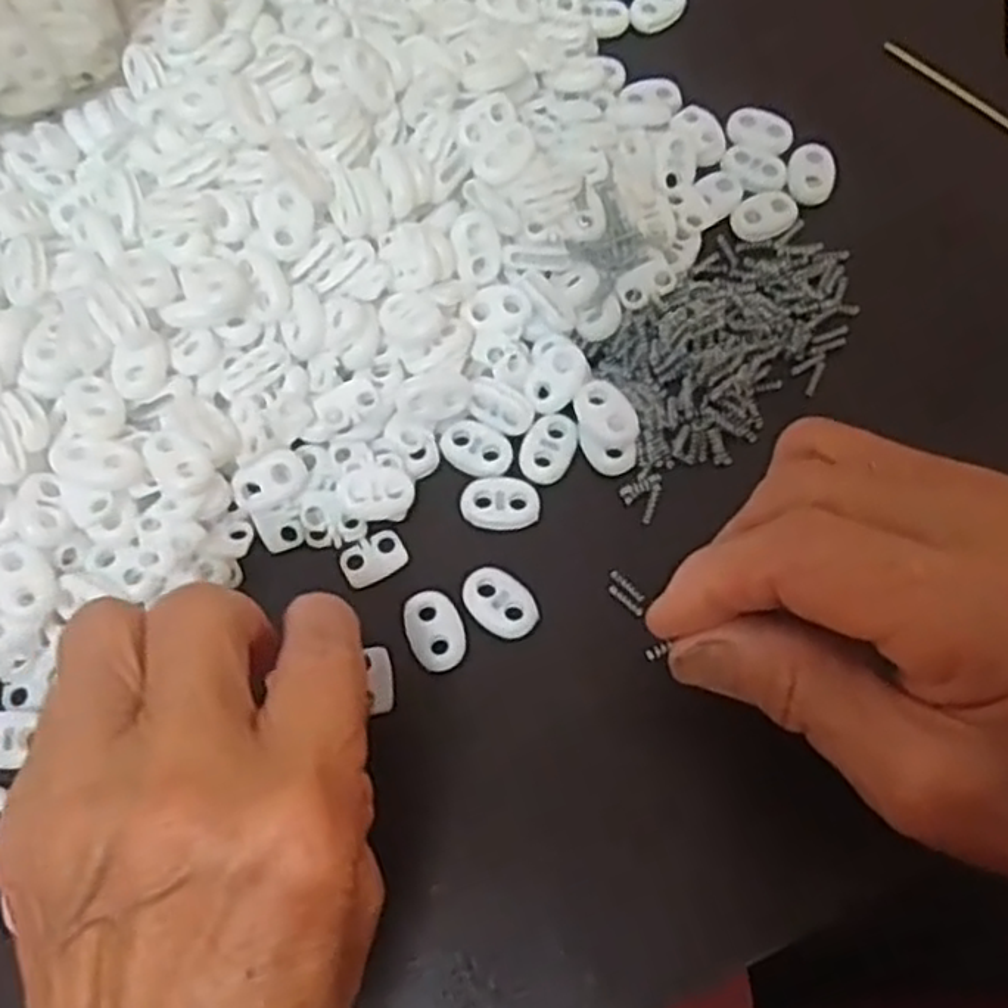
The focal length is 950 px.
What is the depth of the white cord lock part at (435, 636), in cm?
26.4
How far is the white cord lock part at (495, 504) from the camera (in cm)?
27.7
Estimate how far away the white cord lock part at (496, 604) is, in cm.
26.6
